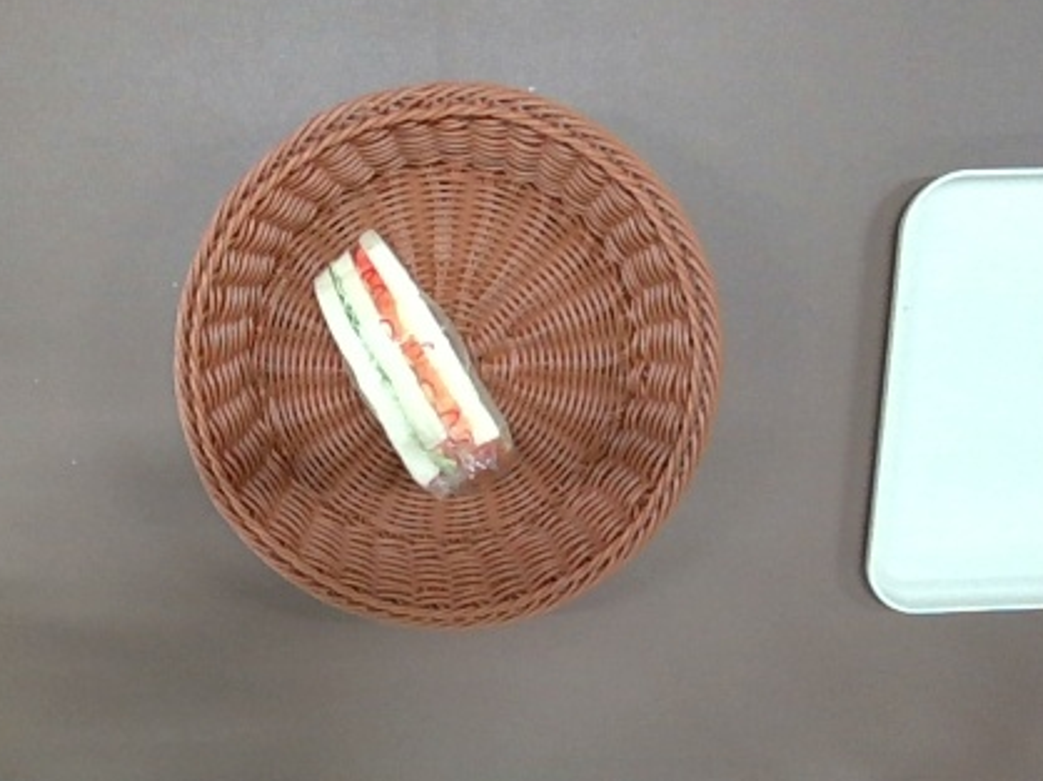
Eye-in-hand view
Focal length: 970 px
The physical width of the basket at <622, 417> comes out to 0.290 m.
